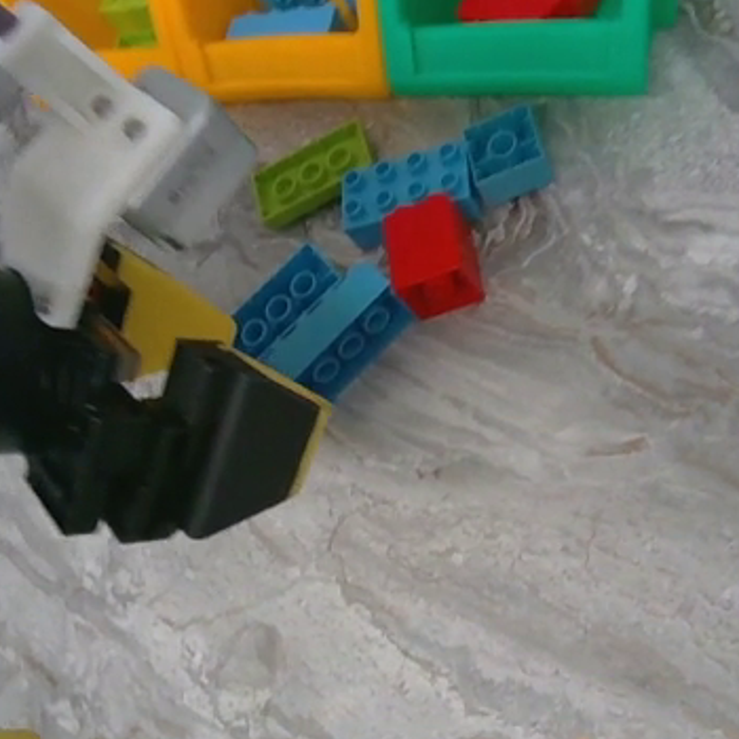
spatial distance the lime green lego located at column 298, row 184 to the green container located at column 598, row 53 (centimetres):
16.1
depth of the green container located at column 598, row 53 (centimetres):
33.8
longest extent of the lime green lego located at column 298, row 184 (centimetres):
6.4
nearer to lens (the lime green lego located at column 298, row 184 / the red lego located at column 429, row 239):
red lego
